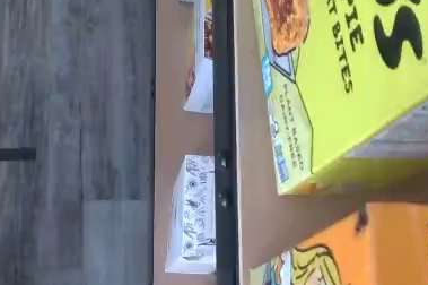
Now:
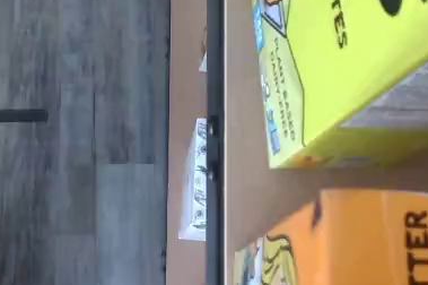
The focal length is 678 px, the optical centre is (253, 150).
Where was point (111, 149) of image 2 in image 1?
[97, 187]
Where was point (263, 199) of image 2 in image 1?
[273, 222]
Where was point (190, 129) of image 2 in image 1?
[177, 165]
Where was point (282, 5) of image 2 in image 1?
[292, 56]
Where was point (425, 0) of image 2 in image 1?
[419, 59]
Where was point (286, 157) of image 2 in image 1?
[294, 184]
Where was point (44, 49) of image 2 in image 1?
[32, 90]
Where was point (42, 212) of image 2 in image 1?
[30, 248]
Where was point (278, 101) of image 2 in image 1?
[287, 136]
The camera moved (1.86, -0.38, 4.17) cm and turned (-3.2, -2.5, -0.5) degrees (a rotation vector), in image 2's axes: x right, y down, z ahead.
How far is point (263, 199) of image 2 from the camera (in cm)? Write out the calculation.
Match in image 1: (273, 222)
Lens distortion: small
Without the rotation = (273, 222) rotated by (3.2, 2.5, 0.5) degrees = (302, 184)
Parallax in x = 302 - 263 = 39 px
Pixels from centre = 302 - 253 = 49 px
Depth = (focal length * move right - pixels from centre * move ahead) / parallax = (678 * 1.86 - 49 * 4.17) / 39 = (1261.08 - 204.33) / 39 = 1056.75 / 39 = 27.1 cm
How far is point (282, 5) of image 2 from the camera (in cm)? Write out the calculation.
Match in image 1: (292, 56)
Lens distortion: small
Without the rotation = (292, 56) rotated by (3.2, 2.5, 0.5) degrees = (323, 17)
Parallax in x = 323 - 282 = 41 px
Pixels from centre = 323 - 253 = 70 px
Depth = (focal length * move right - pixels from centre * move ahead) / parallax = (678 * 1.86 - 70 * 4.17) / 41 = (1261.08 - 291.9) / 41 = 969.18 / 41 = 23.6 cm
